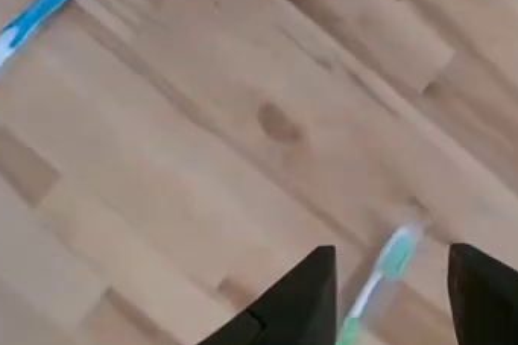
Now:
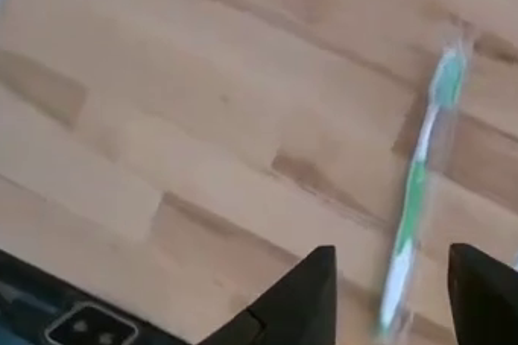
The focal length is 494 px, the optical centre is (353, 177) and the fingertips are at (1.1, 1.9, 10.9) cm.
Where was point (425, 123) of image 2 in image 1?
[367, 285]
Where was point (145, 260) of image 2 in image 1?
out of view
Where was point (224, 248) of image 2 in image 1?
out of view
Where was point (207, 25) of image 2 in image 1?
[190, 147]
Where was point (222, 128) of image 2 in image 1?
[179, 242]
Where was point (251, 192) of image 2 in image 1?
[190, 306]
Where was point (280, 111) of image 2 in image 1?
[236, 241]
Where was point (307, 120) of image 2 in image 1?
[260, 256]
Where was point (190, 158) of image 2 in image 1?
[141, 262]
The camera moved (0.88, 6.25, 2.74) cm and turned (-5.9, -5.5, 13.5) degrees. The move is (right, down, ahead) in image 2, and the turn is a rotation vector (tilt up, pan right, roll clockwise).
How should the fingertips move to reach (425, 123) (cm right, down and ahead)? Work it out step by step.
In image 1: (367, 285)
Lens distortion: small
Corrected for the turn = (367, 285) rotated by (5.9, 5.5, -13.5) degrees = (433, 222)
Disparity in y = 222 - 123 = 99 px
Pixels from centre = 222 - 177 = 45 px
Depth = (focal length * move down - pixels from centre * move ahead) / disparity = (494 * 6.25 - 45 * 2.74) / 99 = (3087.5 - 123.3) / 99 = 2964.2 / 99 = 29.9 cm
Right of the camera = (x - centre x) * depth / focal length = (425 - 353) * 29.9 / 494 = 4.4 cm
Down from the camera = (y - centre y) * depth / focal length = (123 - 177) * 29.9 / 494 = -3.3 cm
From the fingertips = (right, down, depth) - fingertips = (4.4, -3.3, 29.9) - (1.1, 1.9, 10.9) = (3.3, -5.2, 19.0) cm
Between the fingers? no
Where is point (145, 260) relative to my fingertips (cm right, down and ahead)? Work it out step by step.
In image 1: out of view, so can't triangulate
Depth ≈ 33.0 cm
Right of the camera = (x - centre x) * depth / focal length = (145 - 353) * 33.0 / 494 = -13.9 cm
Down from the camera = (y - centre y) * depth / focal length = (260 - 177) * 33.0 / 494 = 5.5 cm
From the fingertips = (right, down, depth) - fingertips = (-13.9, 5.5, 33.0) - (1.1, 1.9, 10.9) = (-15.0, 3.6, 22.1) cm
Between the fingers? no
